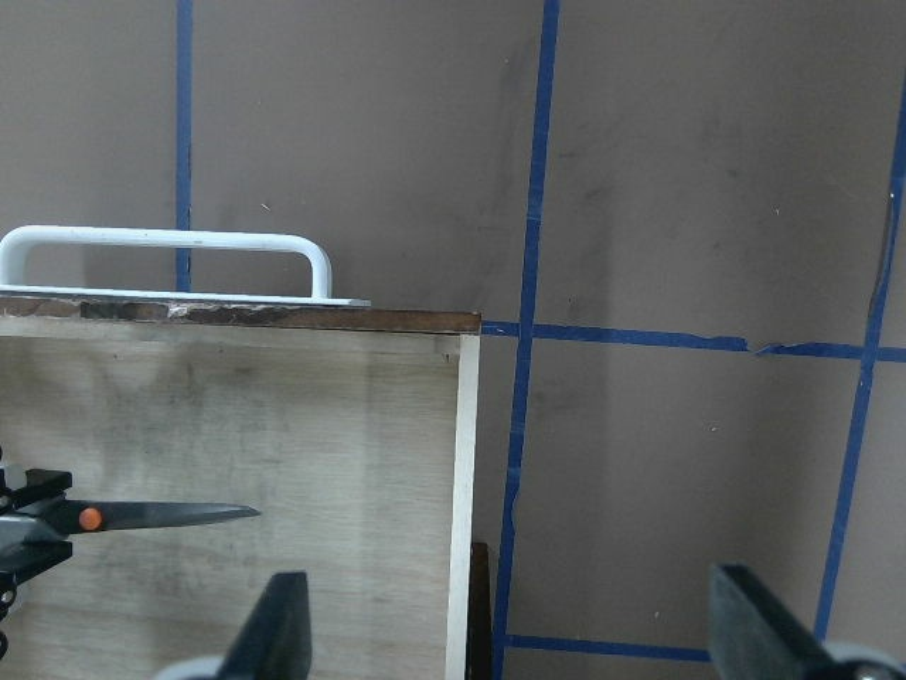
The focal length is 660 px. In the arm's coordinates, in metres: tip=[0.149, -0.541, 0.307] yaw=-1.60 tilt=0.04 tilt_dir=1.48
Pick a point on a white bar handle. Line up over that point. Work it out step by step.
White bar handle: at (20, 240)
Spot straight below the gripper: (492, 381)
Offset right in the picture ~ -0.228 m
Offset up in the picture ~ 0.096 m
Picture right, in the arm's axes = (cos(yaw), sin(yaw)) = (cos(-1.60), sin(-1.60)) = (-0.029, -1.000)
Picture up, in the arm's axes = (-sin(yaw), cos(yaw)) = (1.000, -0.029)
Move = offset right * picture right + offset up * picture up = -0.228 * (-0.029, -1.000) + 0.096 * (1.000, -0.029) = (0.103, 0.225) m
Target = tip + move = (0.149, -0.541) + (0.103, 0.225) = (0.252, -0.316) m
Distance to move = sqrt(0.103**2 + 0.225**2) = 0.247 m
Lined up before the move (within 0.02 m)? 0.247 >= 0.02, so no
